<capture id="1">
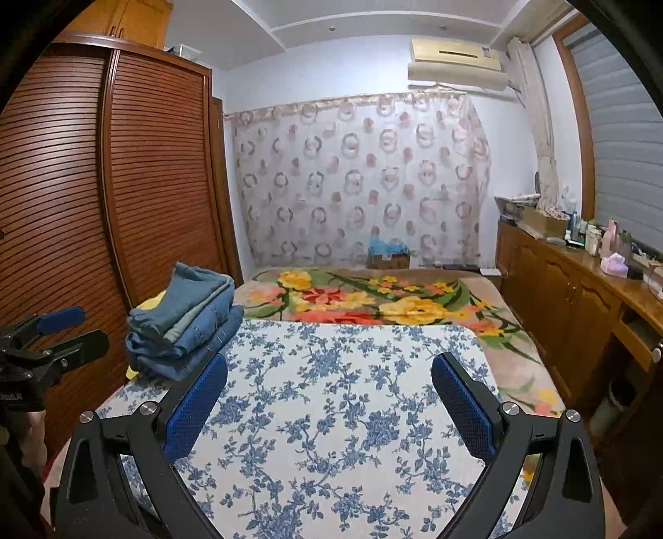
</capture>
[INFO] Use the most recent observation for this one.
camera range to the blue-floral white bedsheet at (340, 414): 0.34 meters
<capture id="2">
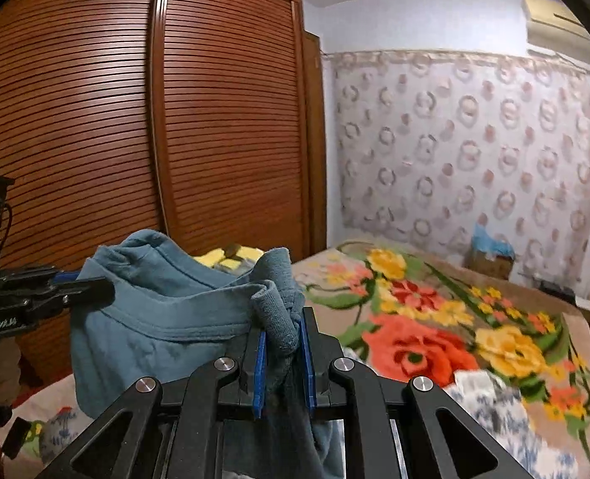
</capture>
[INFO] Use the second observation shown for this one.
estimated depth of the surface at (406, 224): 1.89 meters
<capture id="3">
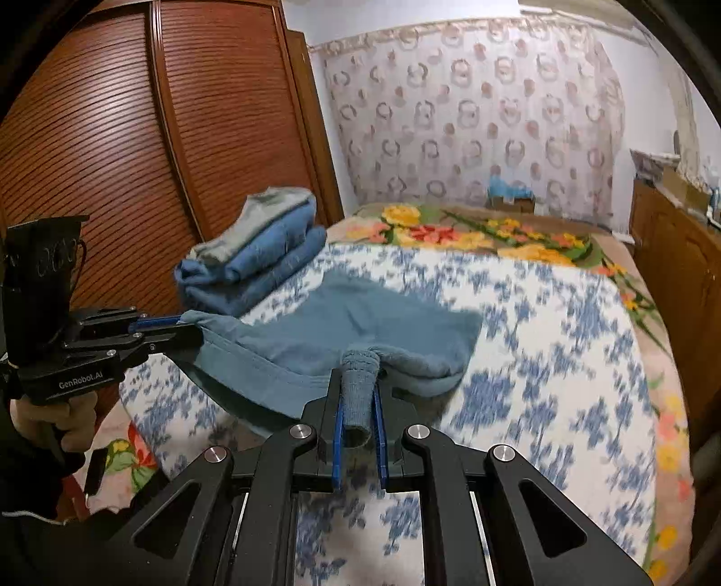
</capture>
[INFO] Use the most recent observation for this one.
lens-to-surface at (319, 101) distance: 1.86 meters
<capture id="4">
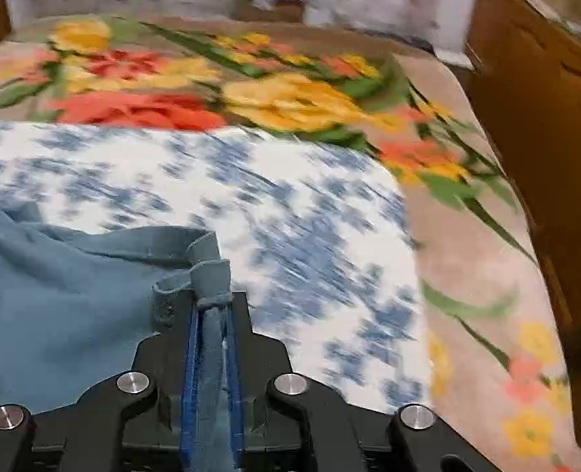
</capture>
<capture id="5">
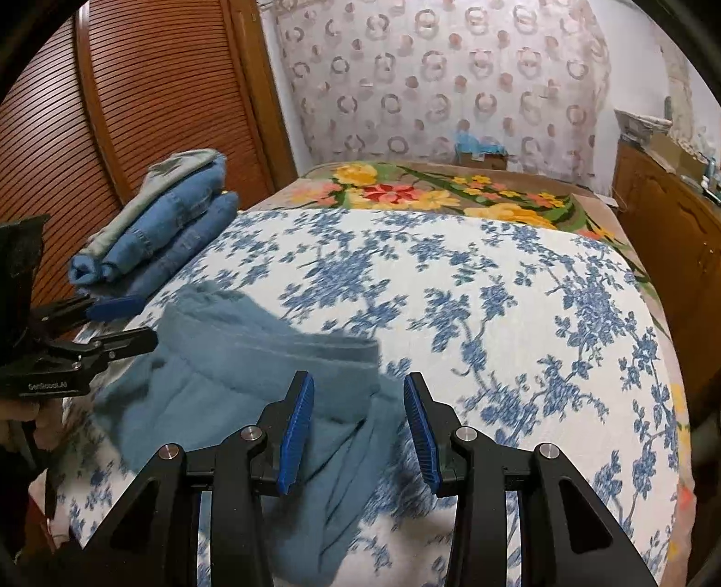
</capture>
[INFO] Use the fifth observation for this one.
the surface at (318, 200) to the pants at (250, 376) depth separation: 0.87 meters
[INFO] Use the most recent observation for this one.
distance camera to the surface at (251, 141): 1.10 meters
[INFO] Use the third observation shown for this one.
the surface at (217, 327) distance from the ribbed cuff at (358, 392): 0.12 meters
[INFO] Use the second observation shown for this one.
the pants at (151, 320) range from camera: 0.14 meters
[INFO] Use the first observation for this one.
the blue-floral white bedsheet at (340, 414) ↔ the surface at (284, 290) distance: 1.08 meters
